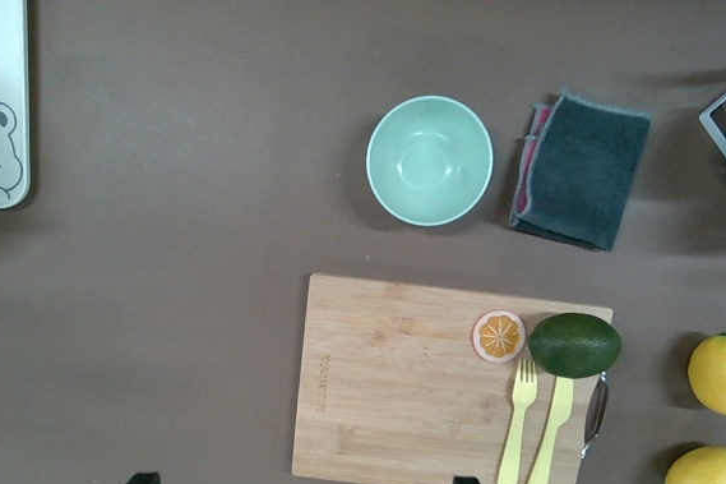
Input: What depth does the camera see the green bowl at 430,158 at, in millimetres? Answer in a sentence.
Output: The range from the camera to the green bowl at 430,158 is 506 mm.
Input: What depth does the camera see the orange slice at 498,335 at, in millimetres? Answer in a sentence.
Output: The range from the camera to the orange slice at 498,335 is 532 mm.
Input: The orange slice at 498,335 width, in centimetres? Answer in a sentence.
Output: The span of the orange slice at 498,335 from edge to edge is 5.6 cm.
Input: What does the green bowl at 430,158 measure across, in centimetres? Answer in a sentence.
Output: A gripper closing on the green bowl at 430,158 needs an opening of about 12.0 cm.
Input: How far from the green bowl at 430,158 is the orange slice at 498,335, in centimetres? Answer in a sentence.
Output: Measured point to point, the orange slice at 498,335 and the green bowl at 430,158 are 20.0 cm apart.
